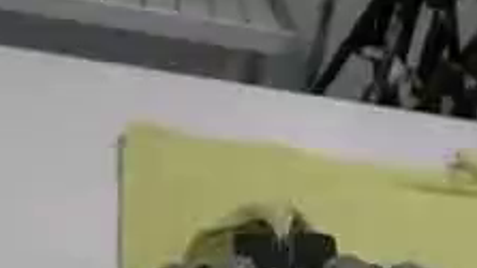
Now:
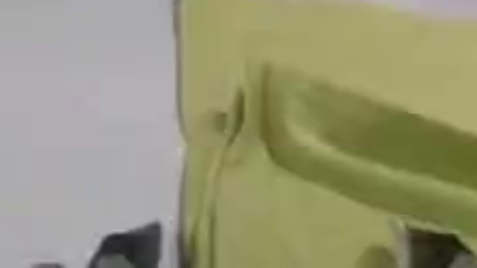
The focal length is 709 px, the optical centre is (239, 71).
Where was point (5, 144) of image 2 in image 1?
out of view
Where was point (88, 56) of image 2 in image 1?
[42, 194]
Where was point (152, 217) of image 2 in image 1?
out of view
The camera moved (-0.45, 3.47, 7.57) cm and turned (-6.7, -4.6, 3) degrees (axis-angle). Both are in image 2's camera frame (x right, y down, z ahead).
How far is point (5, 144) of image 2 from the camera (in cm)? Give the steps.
In image 1: out of view, so can't triangulate
Depth by eye ≈ 27.2 cm
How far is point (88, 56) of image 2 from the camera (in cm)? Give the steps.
In image 1: (42, 194)
Lens distortion: small
Without the rotation = (42, 194) rotated by (6.7, 4.6, -3) degrees = (109, 117)
Parallax in y = 117 - 56 = 61 px
Pixels from centre = 117 - 71 = 46 px
Depth = (focal length × move down - pixels from centre × move ahead) / parallax = (709 × 3.47 - 46 × 7.57) / 61 = (2460.23 - 348.22) / 61 = 2112.01 / 61 = 34.6 cm
